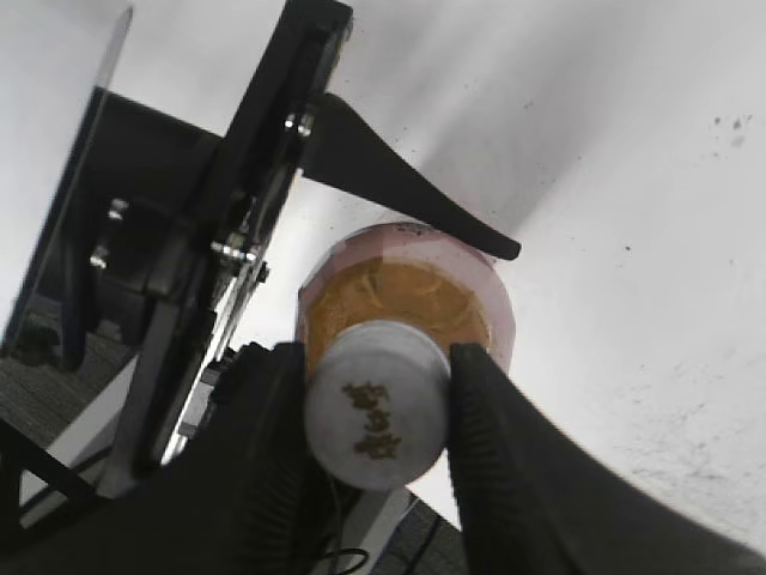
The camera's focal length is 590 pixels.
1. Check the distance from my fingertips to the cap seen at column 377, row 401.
approx 1.1 centimetres
